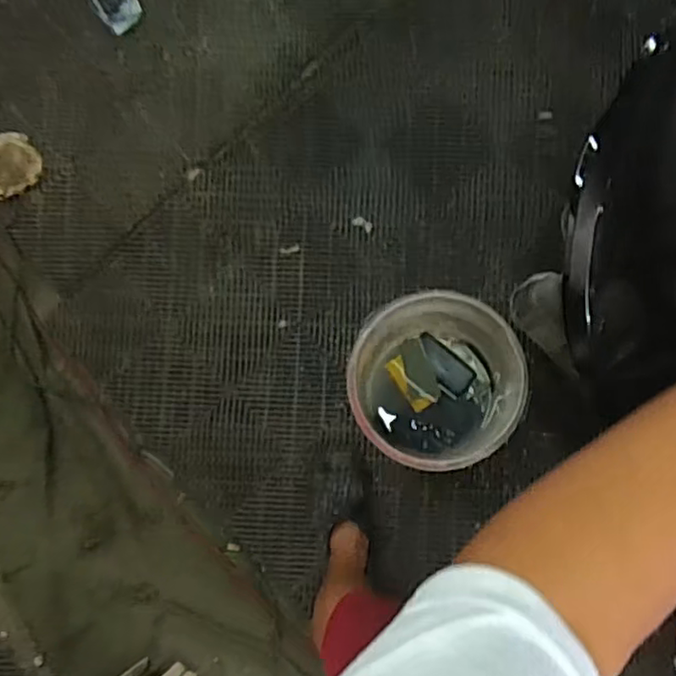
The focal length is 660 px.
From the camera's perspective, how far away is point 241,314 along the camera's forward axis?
1468mm

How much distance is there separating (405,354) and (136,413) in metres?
0.592

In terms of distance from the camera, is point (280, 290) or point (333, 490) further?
point (280, 290)

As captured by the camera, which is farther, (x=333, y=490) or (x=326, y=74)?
(x=326, y=74)

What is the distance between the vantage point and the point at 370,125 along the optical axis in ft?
4.894

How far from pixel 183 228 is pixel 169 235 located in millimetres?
36

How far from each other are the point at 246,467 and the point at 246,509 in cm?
9.1

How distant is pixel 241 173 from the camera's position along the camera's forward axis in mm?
1505

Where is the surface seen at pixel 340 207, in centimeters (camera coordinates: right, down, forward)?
(0.7, -28.3, 148.4)

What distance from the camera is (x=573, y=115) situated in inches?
57.35

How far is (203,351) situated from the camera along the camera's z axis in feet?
4.786

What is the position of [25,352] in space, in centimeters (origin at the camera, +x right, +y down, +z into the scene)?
(-67.6, 3.6, 149.0)

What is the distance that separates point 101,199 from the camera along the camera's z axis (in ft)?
4.994

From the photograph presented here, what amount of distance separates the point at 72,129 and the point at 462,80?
2.861 feet

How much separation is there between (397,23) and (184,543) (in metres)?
1.238

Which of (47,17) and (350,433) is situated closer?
(350,433)

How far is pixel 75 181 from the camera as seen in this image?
5.056ft

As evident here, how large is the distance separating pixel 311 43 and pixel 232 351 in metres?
0.704

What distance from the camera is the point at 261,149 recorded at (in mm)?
1505

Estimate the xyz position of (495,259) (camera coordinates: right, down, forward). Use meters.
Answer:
(0.345, -0.169, 1.433)

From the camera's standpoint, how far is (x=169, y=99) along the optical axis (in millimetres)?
1541
